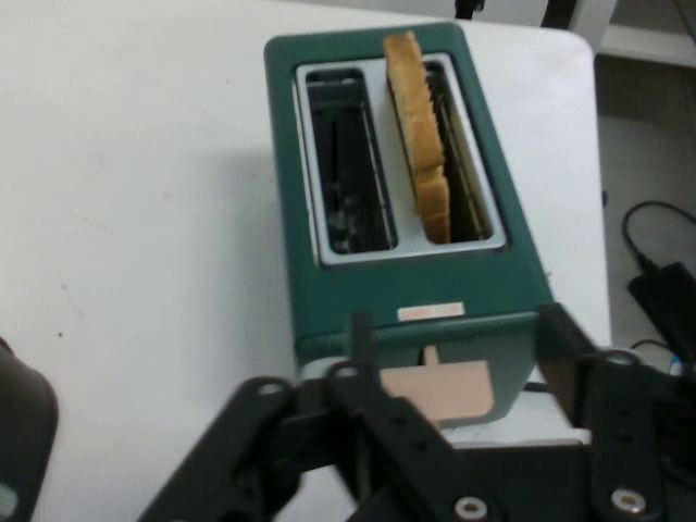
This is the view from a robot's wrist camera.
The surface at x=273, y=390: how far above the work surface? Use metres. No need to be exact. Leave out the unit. 0.30
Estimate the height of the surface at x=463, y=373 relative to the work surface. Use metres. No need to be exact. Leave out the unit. 0.15
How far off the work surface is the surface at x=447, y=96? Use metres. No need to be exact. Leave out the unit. 0.15
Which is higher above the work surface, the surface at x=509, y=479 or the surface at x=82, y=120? surface at x=509, y=479
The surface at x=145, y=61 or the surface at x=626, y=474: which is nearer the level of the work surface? surface at x=145, y=61
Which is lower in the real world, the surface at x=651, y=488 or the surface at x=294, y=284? surface at x=294, y=284
